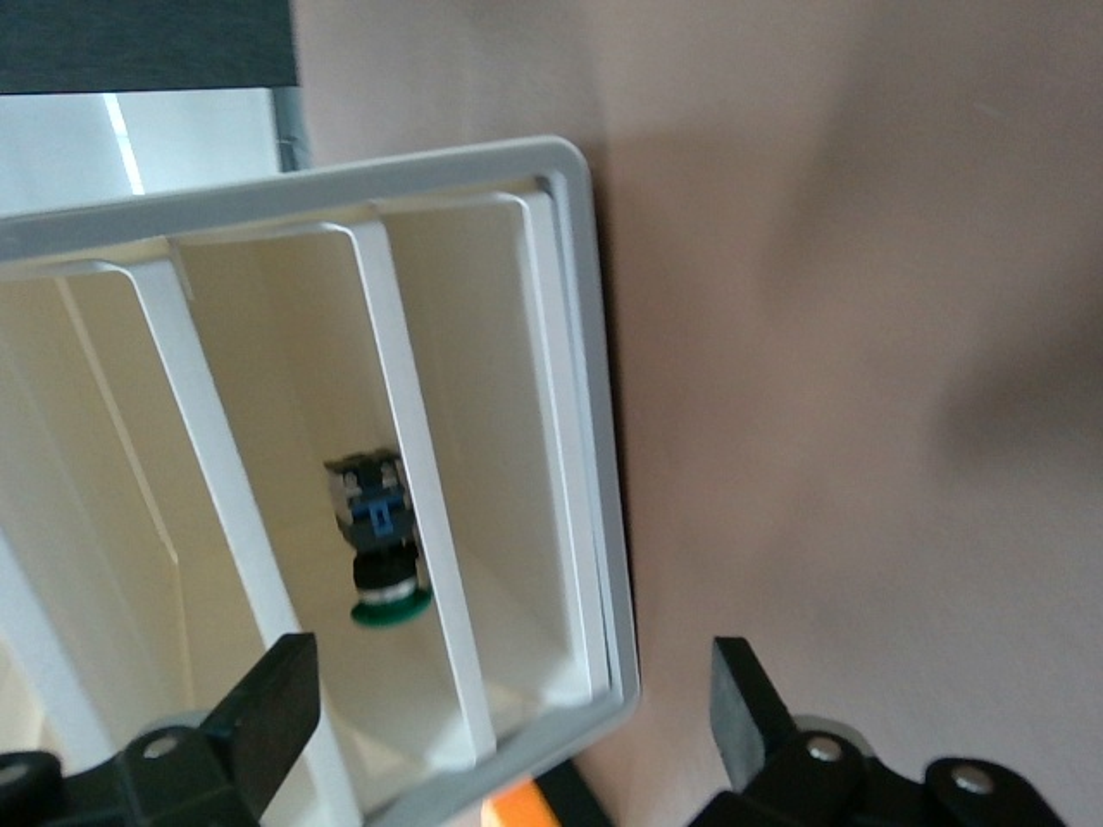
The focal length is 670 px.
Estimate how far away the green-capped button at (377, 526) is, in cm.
30.8
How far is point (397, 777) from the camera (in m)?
0.296
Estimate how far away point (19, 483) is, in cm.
22.8
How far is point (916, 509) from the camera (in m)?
0.182
